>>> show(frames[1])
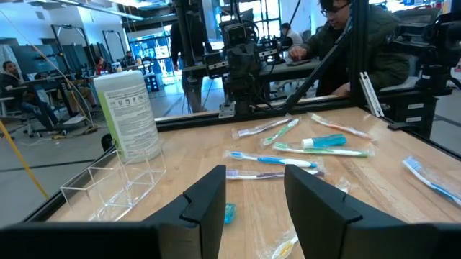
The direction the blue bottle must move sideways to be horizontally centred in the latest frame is left.
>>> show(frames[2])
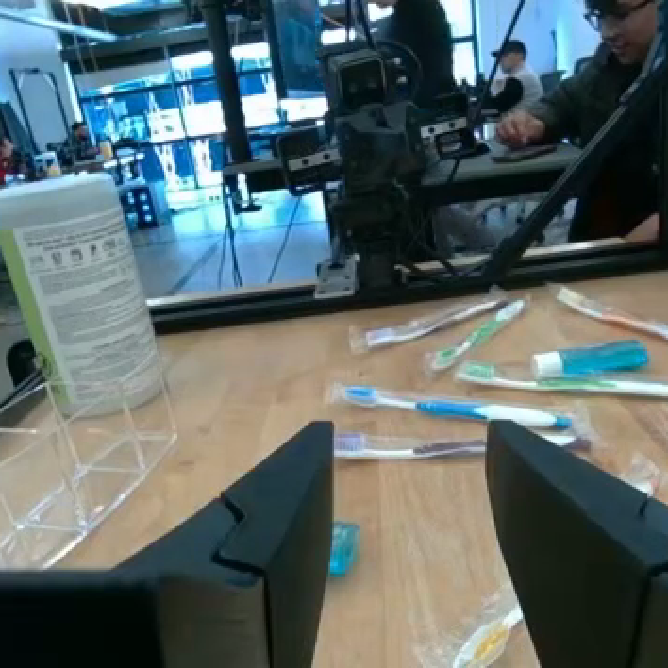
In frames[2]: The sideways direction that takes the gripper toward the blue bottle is right.
